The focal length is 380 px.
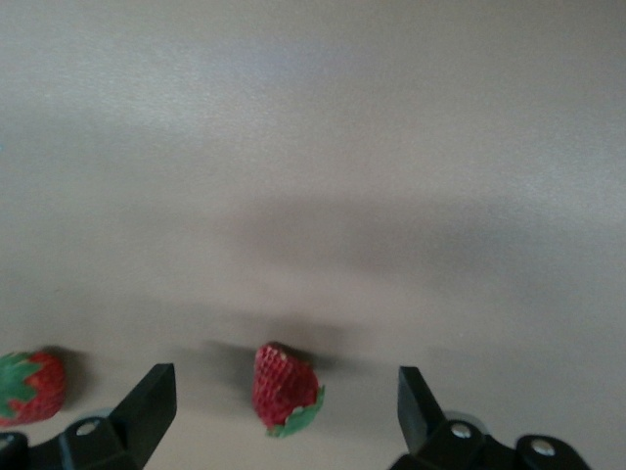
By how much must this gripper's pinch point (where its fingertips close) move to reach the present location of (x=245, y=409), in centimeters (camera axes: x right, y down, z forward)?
(-2.2, 2.3, 1.5)

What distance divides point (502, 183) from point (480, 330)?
0.215 ft

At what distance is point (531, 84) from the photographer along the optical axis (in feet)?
0.49

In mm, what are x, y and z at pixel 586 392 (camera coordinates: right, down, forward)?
(126, 72, 174)

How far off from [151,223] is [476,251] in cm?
14.1

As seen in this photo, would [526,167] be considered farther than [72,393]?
No

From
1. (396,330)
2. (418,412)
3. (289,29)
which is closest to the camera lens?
(418,412)

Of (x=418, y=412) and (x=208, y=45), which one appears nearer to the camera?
(x=418, y=412)

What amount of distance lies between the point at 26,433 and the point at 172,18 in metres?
0.20

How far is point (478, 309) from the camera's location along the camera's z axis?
6.59 inches

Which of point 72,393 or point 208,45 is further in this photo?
point 72,393

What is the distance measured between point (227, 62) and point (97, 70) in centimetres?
5.3

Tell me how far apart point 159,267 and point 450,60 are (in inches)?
5.87

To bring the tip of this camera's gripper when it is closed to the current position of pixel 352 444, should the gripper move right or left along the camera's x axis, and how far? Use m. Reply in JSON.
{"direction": "right", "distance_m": 0.029}

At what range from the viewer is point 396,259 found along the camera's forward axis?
16.4cm

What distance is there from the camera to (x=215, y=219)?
16.2 cm

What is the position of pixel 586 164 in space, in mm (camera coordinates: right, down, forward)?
(112, -30, 155)

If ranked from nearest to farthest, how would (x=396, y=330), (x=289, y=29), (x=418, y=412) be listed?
(x=418, y=412), (x=289, y=29), (x=396, y=330)

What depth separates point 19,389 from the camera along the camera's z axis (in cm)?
15.6

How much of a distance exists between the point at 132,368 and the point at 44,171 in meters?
0.10

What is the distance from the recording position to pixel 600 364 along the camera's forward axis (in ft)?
0.56

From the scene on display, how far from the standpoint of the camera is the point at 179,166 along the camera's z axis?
158 mm

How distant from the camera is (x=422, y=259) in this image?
164mm

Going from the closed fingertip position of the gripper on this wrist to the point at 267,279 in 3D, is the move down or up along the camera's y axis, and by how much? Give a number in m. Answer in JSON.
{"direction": "up", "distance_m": 0.041}

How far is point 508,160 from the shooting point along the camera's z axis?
0.510 ft

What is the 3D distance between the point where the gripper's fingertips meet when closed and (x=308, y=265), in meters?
0.05

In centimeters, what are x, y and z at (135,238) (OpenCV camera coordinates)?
(-7.9, 0.1, 16.4)
